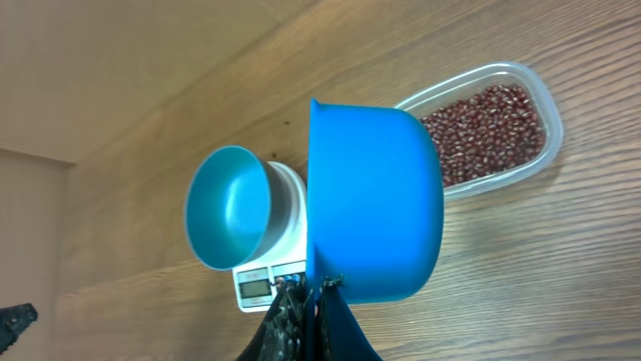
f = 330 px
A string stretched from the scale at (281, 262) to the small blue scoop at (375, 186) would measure 396 mm.
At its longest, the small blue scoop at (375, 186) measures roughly 63 mm.
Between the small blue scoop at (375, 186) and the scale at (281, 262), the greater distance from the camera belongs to the scale.
